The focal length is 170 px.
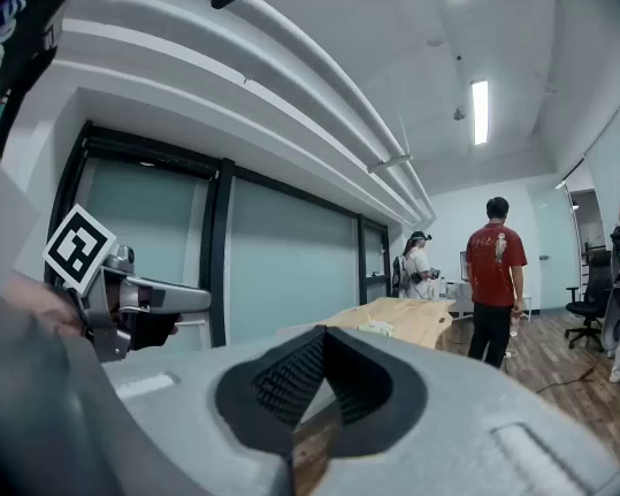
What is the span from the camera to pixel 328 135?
1.194m

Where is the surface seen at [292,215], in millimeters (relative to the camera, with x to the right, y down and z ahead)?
(-155, -286, 1529)

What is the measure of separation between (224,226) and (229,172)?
358 millimetres

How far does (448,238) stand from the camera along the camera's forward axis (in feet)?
9.368

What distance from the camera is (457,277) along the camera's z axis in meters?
2.673

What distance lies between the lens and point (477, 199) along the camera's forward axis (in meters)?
2.439

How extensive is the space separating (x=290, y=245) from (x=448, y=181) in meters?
3.614

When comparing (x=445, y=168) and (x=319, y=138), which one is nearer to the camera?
(x=319, y=138)

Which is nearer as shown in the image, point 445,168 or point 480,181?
point 480,181

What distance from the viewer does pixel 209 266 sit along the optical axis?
3.069ft

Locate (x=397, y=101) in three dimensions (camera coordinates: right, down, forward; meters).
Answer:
(1.210, -2.083, 1.837)

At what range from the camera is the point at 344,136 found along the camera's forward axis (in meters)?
1.088

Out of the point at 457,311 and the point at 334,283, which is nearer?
the point at 334,283

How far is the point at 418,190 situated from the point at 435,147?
1.786 meters

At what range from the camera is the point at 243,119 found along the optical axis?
856 millimetres

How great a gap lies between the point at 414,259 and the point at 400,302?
71.7 centimetres

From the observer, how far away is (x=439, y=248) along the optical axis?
2.966 metres
